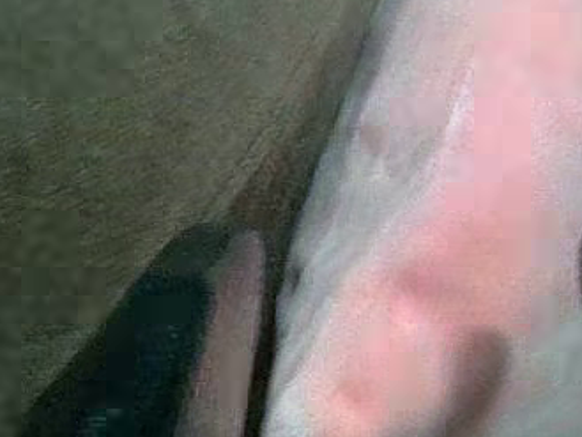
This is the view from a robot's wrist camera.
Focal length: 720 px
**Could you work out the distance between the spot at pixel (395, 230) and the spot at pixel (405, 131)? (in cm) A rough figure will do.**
3 cm

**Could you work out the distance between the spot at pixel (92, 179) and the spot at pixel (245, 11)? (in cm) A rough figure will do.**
5 cm

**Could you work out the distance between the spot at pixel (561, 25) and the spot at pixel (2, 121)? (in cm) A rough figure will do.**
13 cm

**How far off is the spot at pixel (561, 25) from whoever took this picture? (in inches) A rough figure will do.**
7 in

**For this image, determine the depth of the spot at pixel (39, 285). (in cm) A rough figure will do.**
13 cm

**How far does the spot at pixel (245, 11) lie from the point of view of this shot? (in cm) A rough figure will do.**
17 cm

